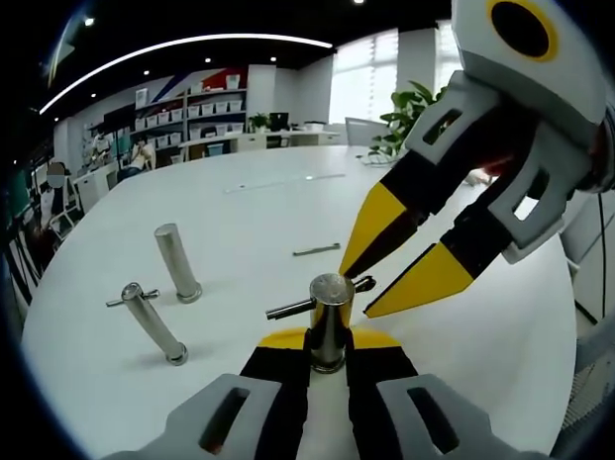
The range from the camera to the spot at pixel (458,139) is 6.6cm.
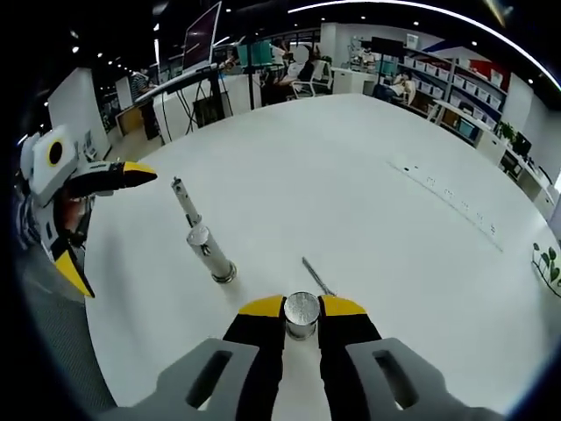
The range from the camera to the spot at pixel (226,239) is 20.0cm.
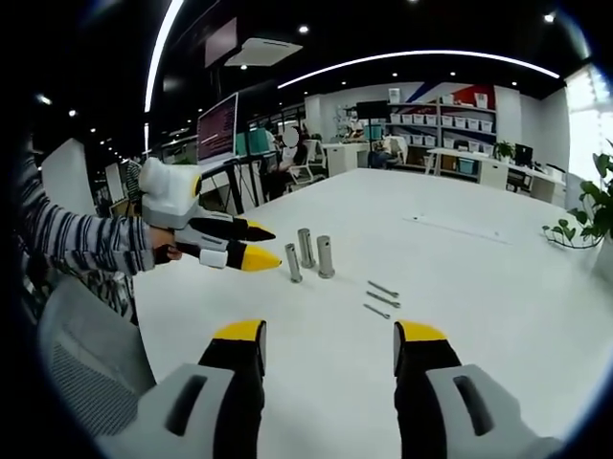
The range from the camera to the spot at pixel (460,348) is 15.9cm.
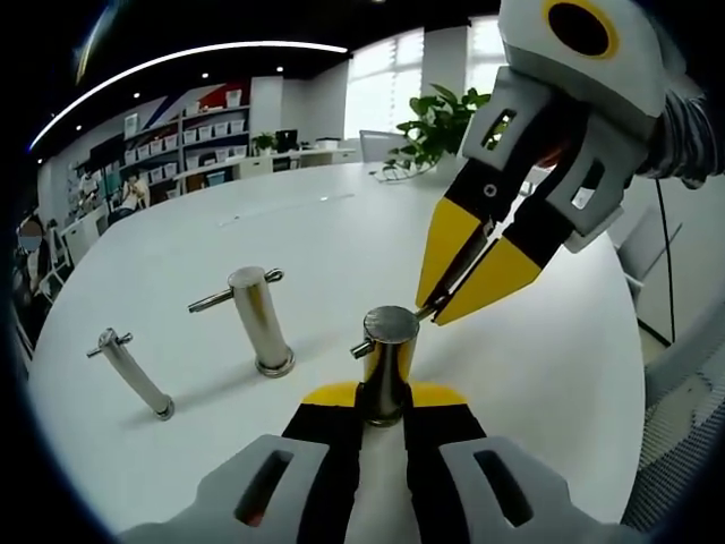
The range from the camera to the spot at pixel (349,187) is 58.4cm.
